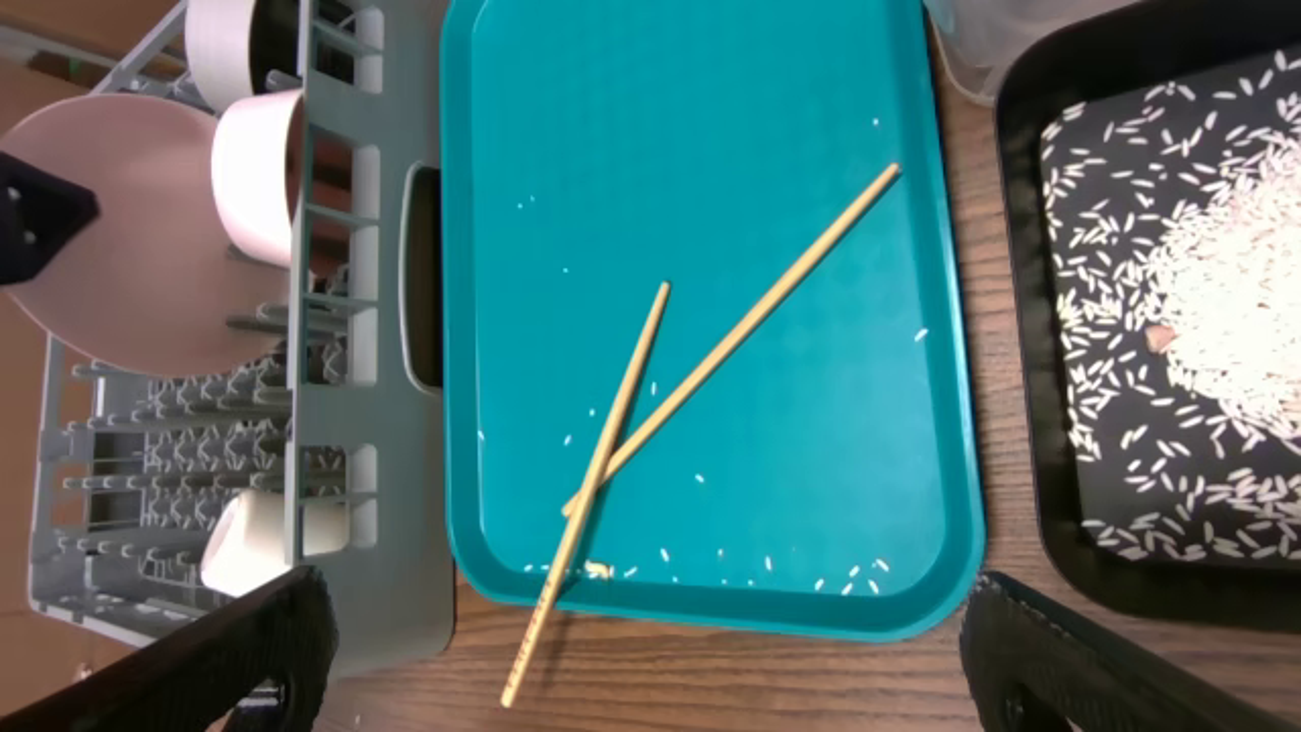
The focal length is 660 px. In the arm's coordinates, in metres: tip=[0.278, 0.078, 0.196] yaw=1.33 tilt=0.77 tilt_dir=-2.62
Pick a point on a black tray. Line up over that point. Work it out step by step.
Black tray: at (1163, 39)
Going straight down, the gripper lands at: (929, 495)
Gap right in the image ≈ 0.081 m
Gap up in the image ≈ 0.152 m
Image right, in the arm's axes = (cos(yaw), sin(yaw)) = (cos(1.33), sin(1.33)) = (0.238, 0.971)
Image up, in the arm's axes = (-sin(yaw), cos(yaw)) = (-0.971, 0.238)
Move = gap right × image right + gap up × image up = 0.081 × (0.238, 0.971) + 0.152 × (-0.971, 0.238) = (-0.128, 0.115) m
New position = tip + move = (0.278, 0.078) + (-0.128, 0.115) = (0.150, 0.193) m
Length of the move = √((-0.128)² + 0.115²) = 0.172 m
Lined up already (within 0.02 m)? 0.172 ≥ 0.02, so no
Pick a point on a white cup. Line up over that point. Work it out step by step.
White cup: at (246, 562)
Going straight down, the gripper lands at: (929, 495)
Gap right in the image ≈ -0.334 m
Gap up in the image ≈ -0.047 m
Image right, in the arm's axes = (cos(yaw), sin(yaw)) = (cos(1.33), sin(1.33)) = (0.238, 0.971)
Image up, in the arm's axes = (-sin(yaw), cos(yaw)) = (-0.971, 0.238)
Move = gap right × image right + gap up × image up = -0.334 × (0.238, 0.971) + (-0.047) × (-0.971, 0.238) = (-0.034, -0.335) m
New position = tip + move = (0.278, 0.078) + (-0.034, -0.335) = (0.244, -0.257) m
Length of the move = √((-0.034)² + (-0.335)²) = 0.337 m
Lined up already (within 0.02 m)? 0.337 ≥ 0.02, so no
